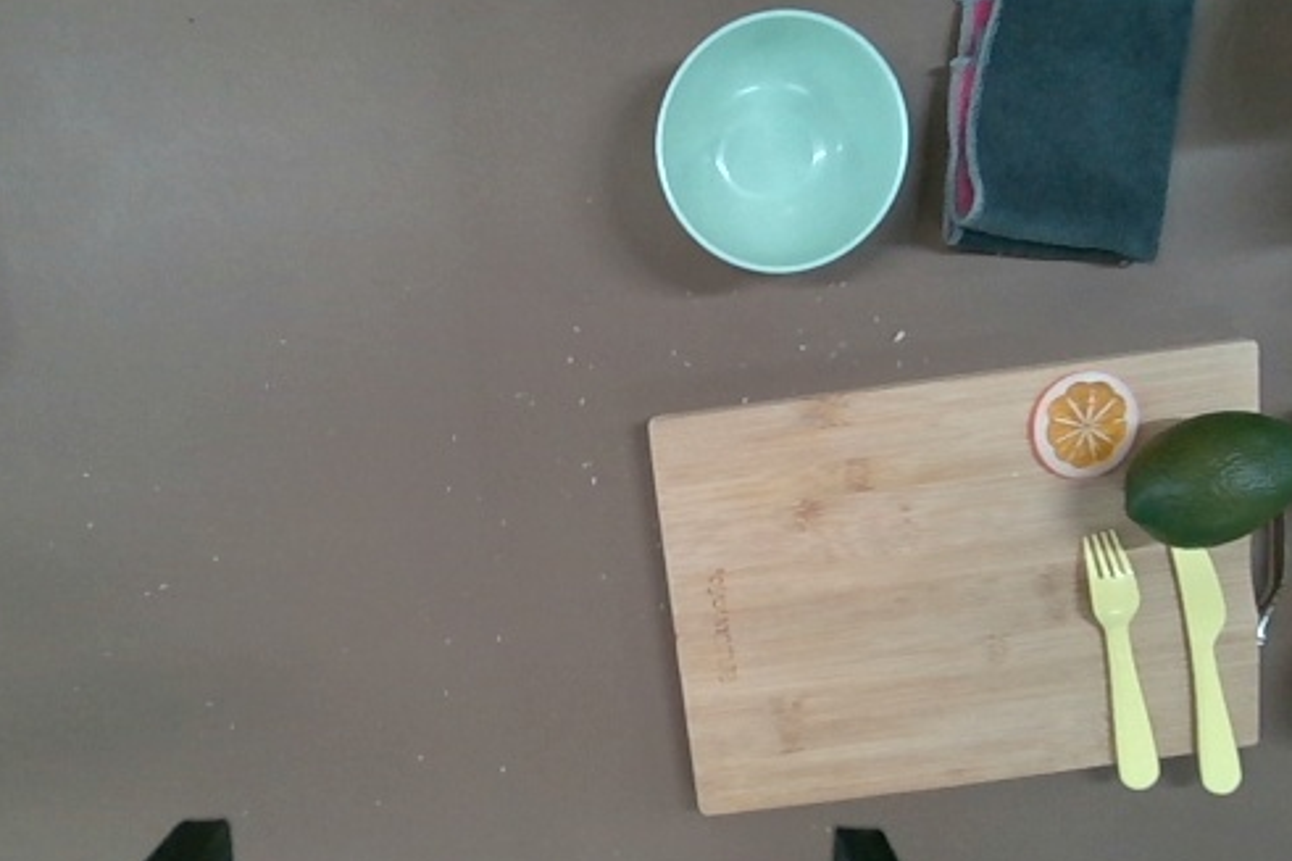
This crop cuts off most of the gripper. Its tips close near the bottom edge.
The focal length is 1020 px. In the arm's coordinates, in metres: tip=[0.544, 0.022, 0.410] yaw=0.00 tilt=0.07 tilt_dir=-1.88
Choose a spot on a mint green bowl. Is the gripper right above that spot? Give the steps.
Mint green bowl: pixel (780, 132)
Where the gripper would land: (599, 452)
Offset right in the image: about 0.094 m
Offset up in the image: about 0.166 m
Image right, in the arm's axes = (cos(yaw), sin(yaw)) = (cos(0.00), sin(0.00)) = (1.000, 0.000)
Image up, in the arm's axes = (-sin(yaw), cos(yaw)) = (0.000, 1.000)
Move = offset right * image right + offset up * image up = 0.094 * (1.000, 0.000) + 0.166 * (0.000, 1.000) = (0.094, 0.166) m
Goal = tip + move = (0.544, 0.022) + (0.094, 0.166) = (0.638, 0.188) m
Distance to move = sqrt(0.094^2 + 0.166^2) = 0.191 m
Lined up (within 0.02 m)? 0.191 >= 0.02, so no
